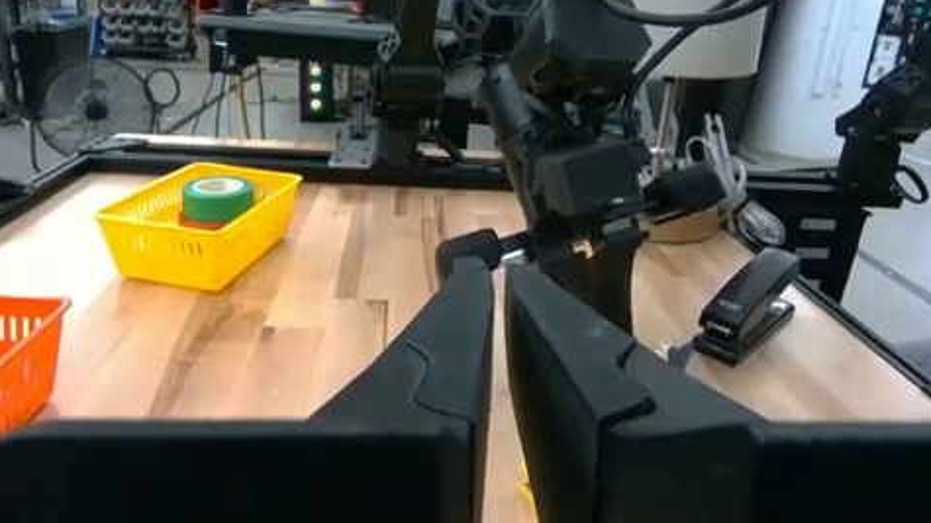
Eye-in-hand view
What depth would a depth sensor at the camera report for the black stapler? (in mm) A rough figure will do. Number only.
424

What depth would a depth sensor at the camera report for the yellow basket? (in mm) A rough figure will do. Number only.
471

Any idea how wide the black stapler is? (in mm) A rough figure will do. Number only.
50

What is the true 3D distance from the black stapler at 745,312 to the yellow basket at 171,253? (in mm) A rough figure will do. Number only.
409

